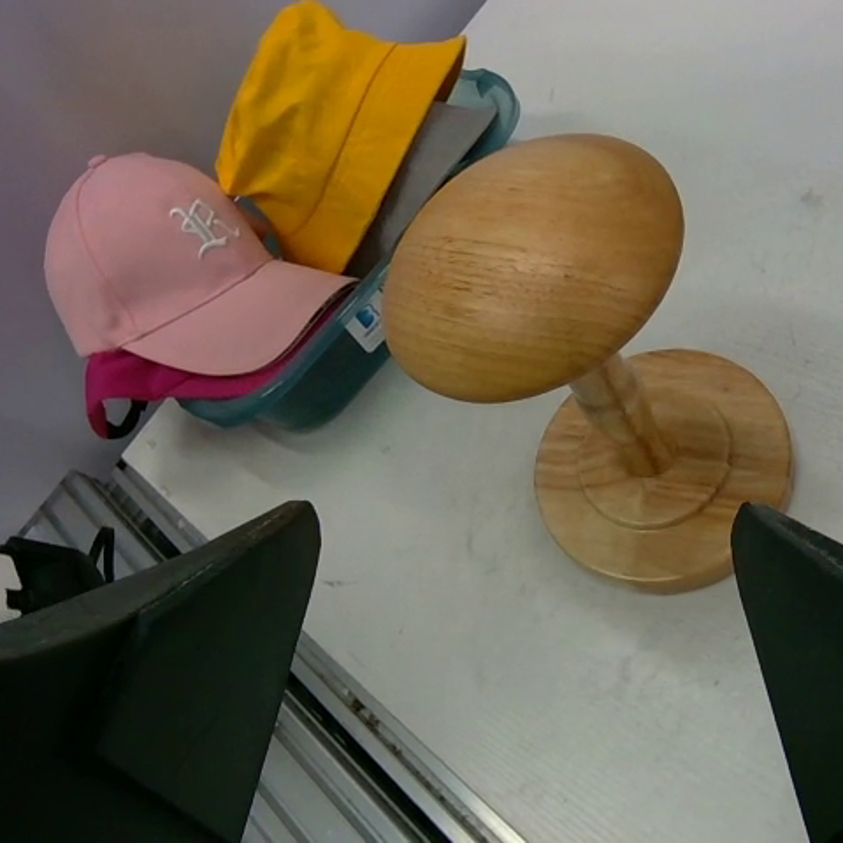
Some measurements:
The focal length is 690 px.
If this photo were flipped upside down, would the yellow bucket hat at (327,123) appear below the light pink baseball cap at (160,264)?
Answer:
yes
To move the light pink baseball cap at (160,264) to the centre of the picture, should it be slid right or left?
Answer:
right
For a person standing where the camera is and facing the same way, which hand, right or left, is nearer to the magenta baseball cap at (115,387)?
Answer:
left
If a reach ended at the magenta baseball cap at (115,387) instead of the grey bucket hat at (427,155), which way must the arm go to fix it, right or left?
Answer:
right
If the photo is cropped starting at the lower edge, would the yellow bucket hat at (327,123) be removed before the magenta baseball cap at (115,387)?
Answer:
no
